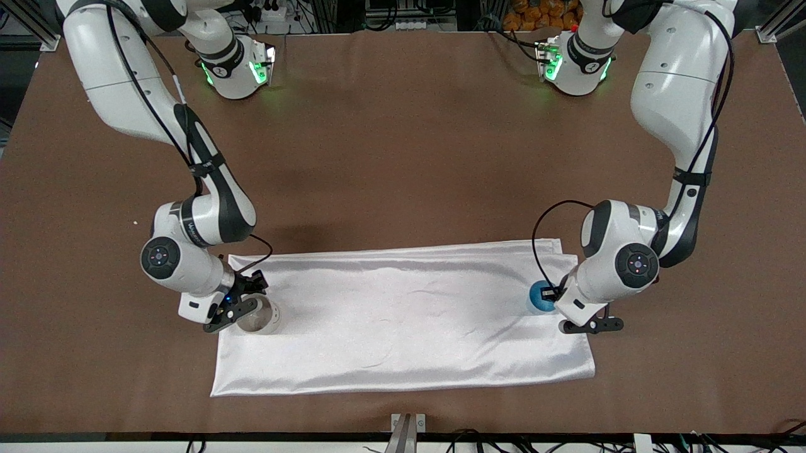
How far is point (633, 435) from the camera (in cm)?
94.1
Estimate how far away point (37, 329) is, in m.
1.048
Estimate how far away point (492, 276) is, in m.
1.062
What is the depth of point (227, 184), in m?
0.733
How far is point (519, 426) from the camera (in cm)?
95.0
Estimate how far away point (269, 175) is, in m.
1.185
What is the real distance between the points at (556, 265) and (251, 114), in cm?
97.4
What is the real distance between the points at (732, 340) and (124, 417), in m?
1.459
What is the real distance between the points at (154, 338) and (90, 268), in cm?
27.8
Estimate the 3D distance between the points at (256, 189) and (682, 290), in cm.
116.2
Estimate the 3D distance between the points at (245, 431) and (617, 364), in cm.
88.8
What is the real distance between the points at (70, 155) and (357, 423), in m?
1.129
